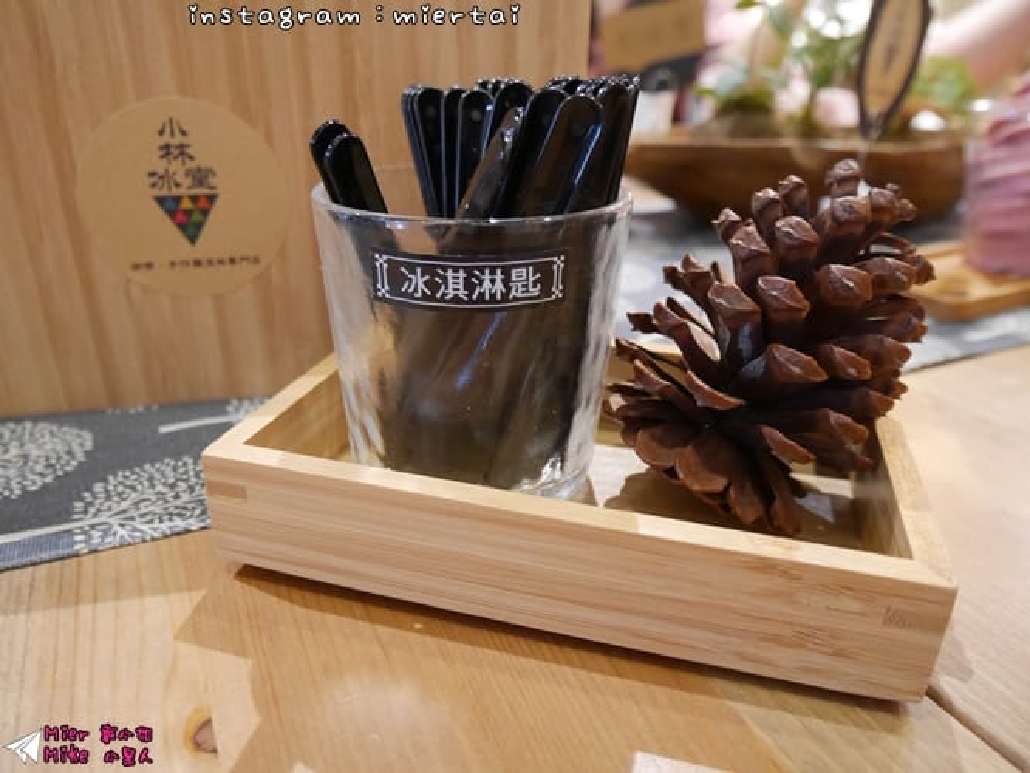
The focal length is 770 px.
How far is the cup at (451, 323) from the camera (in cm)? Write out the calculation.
Endpoints: (312, 217), (630, 217)
Physical size ~ 10.1 cm
Apparent size = 630 - 312 = 318 px
Depth = focal length * physical size / apparent size = 770 * 10.1 / 318 = 24.5 cm
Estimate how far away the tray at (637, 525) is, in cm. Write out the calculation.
Endpoints: (201, 454), (956, 605)
Physical size ~ 23.9 cm
Apparent size = sqrt((956 - 201)**2 + (605 - 454)**2) = 770 px
Depth = focal length * physical size / apparent size = 770 * 23.9 / 770 = 23.9 cm
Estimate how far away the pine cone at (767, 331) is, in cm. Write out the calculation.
Endpoints: (894, 187), (701, 499)
Physical size ~ 10.0 cm
Apparent size = sqrt((894 - 701)**2 + (499 - 187)**2) = 367 px
Depth = focal length * physical size / apparent size = 770 * 10.0 / 367 = 21.0 cm
